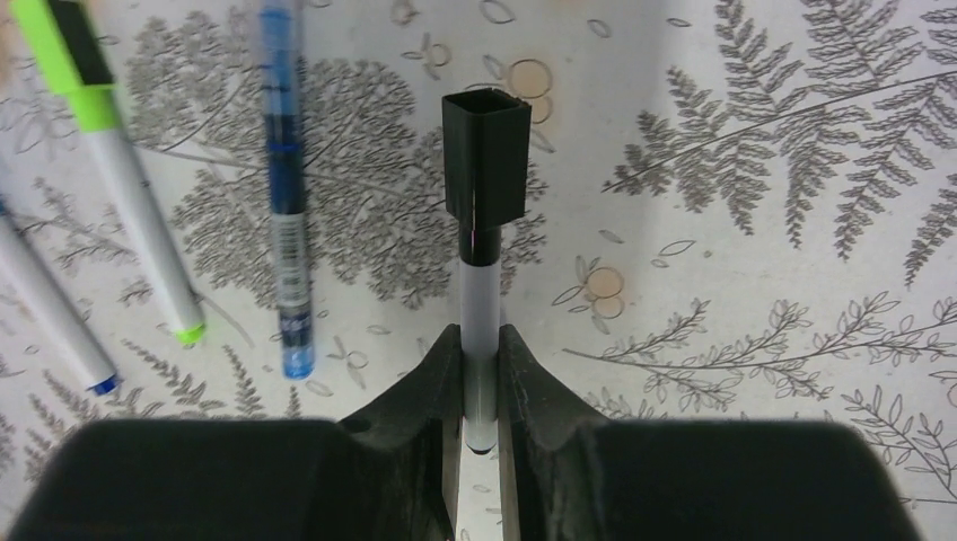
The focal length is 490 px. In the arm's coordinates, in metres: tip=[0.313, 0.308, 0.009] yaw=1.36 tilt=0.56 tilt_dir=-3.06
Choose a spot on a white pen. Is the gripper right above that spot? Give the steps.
White pen: at (37, 290)
Where the gripper would land: (483, 328)
Gap right in the image ~ -0.162 m
Gap up in the image ~ 0.005 m
Image right, in the arm's axes = (cos(yaw), sin(yaw)) = (cos(1.36), sin(1.36)) = (0.209, 0.978)
Image up, in the arm's axes = (-sin(yaw), cos(yaw)) = (-0.978, 0.209)
Move = gap right * image right + gap up * image up = -0.162 * (0.209, 0.978) + 0.005 * (-0.978, 0.209) = (-0.039, -0.157) m
Goal = tip + move = (0.313, 0.308) + (-0.039, -0.157) = (0.274, 0.151) m
Length of the move = sqrt((-0.039)**2 + (-0.157)**2) = 0.162 m
Lined up (within 0.02 m)? 0.162 >= 0.02, so no
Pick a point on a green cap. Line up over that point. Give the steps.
Green cap: at (61, 55)
Where the gripper would land: (483, 328)
Gap right in the image ~ -0.113 m
Gap up in the image ~ 0.080 m
Image right, in the arm's axes = (cos(yaw), sin(yaw)) = (cos(1.36), sin(1.36)) = (0.209, 0.978)
Image up, in the arm's axes = (-sin(yaw), cos(yaw)) = (-0.978, 0.209)
Move = gap right * image right + gap up * image up = -0.113 * (0.209, 0.978) + 0.080 * (-0.978, 0.209) = (-0.102, -0.094) m
Goal = tip + move = (0.313, 0.308) + (-0.102, -0.094) = (0.211, 0.214) m
Length of the move = sqrt((-0.102)**2 + (-0.094)**2) = 0.139 m
Lined up to begin with (within 0.02 m)? 0.139 >= 0.02, so no
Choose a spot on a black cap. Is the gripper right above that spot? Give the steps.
Black cap: at (486, 117)
Where the gripper would land: (483, 328)
Gap right in the image ~ 0.011 m
Gap up in the image ~ 0.065 m
Image right, in the arm's axes = (cos(yaw), sin(yaw)) = (cos(1.36), sin(1.36)) = (0.209, 0.978)
Image up, in the arm's axes = (-sin(yaw), cos(yaw)) = (-0.978, 0.209)
Move = gap right * image right + gap up * image up = 0.011 * (0.209, 0.978) + 0.065 * (-0.978, 0.209) = (-0.061, 0.024) m
Goal = tip + move = (0.313, 0.308) + (-0.061, 0.024) = (0.252, 0.332) m
Length of the move = sqrt((-0.061)**2 + 0.024**2) = 0.066 m
Lined up (within 0.02 m)? 0.066 >= 0.02, so no
